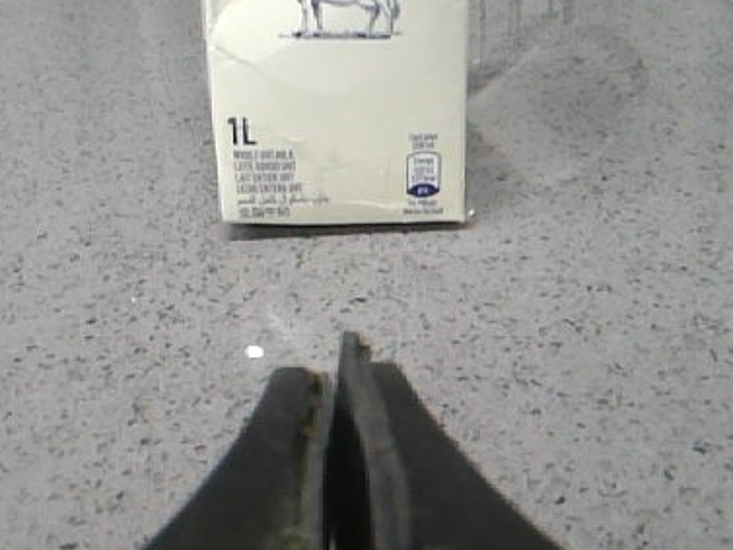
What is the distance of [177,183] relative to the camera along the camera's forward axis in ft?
1.07

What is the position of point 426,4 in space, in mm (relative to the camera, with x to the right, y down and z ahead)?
(16, -72, 252)

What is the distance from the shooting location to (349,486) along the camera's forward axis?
0.355 ft

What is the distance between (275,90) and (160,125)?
12.3 cm

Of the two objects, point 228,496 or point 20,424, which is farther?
point 20,424

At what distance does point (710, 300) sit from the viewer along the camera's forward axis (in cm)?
25.3

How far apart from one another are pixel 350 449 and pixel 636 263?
18.3 centimetres

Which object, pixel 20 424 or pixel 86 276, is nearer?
pixel 20 424

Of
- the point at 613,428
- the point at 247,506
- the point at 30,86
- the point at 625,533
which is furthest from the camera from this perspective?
the point at 30,86

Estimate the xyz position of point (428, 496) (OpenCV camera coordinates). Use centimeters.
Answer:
(0.5, 1.9, 8.5)

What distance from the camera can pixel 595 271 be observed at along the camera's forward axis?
26.8 cm

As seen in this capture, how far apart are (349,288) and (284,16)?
77 millimetres

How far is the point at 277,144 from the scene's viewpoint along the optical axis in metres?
0.27

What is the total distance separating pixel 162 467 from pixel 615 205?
16.3 cm

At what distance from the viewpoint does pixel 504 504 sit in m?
0.08

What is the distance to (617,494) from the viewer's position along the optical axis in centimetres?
19.8

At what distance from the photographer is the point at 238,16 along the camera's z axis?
0.25 metres

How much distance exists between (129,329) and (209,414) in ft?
0.15

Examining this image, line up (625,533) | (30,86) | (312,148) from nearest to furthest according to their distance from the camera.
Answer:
(625,533), (312,148), (30,86)

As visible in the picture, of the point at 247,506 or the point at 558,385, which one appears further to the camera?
the point at 558,385

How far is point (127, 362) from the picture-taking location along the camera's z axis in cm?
24.2

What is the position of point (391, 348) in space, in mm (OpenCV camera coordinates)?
(6, 19, 242)

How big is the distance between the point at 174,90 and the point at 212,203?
0.11m
